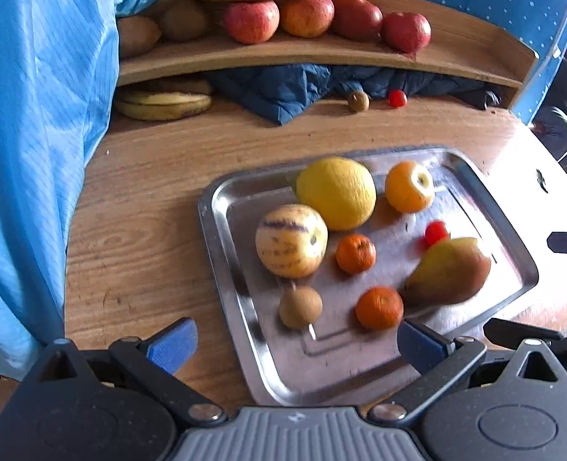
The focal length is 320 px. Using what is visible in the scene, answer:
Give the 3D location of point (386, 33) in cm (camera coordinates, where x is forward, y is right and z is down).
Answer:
(34.3, 13.4, -26.6)

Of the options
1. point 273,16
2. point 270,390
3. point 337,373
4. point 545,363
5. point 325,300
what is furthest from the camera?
point 273,16

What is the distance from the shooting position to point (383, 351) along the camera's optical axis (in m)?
0.205

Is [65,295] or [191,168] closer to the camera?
[65,295]

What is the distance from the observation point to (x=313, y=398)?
18.0 centimetres

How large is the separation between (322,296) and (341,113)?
0.786ft

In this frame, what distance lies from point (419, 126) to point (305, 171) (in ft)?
0.755

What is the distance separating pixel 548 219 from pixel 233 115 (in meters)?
0.425

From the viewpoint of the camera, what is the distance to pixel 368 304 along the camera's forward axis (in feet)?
0.664

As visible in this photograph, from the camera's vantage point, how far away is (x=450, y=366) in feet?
0.240

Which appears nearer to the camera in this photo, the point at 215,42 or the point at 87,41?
the point at 87,41

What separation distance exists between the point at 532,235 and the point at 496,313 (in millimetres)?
150

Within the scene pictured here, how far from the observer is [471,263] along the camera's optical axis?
0.642 feet

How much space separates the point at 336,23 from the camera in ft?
1.115

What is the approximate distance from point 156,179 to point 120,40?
165mm

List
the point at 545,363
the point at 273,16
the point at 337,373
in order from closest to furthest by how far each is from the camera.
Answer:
the point at 545,363 < the point at 337,373 < the point at 273,16

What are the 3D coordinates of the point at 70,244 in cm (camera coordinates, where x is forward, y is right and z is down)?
(22.7, -18.6, 1.0)

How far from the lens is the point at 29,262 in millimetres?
188

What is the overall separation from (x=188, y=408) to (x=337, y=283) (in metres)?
0.184

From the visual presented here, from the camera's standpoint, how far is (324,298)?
0.741 feet

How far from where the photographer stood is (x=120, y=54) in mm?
270

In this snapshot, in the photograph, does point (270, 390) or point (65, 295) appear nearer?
point (270, 390)

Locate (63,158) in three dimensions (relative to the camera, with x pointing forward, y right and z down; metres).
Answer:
(0.228, -0.199, -0.067)
